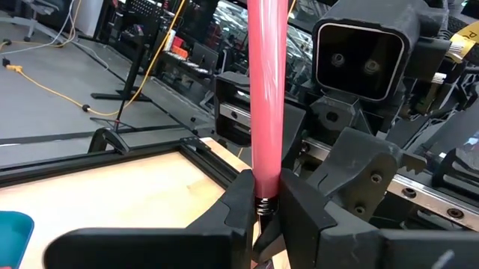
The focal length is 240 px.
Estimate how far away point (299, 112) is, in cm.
14.5
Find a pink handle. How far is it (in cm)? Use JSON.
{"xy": [266, 98], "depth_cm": 8.2}
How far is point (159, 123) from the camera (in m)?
2.739
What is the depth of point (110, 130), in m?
0.452
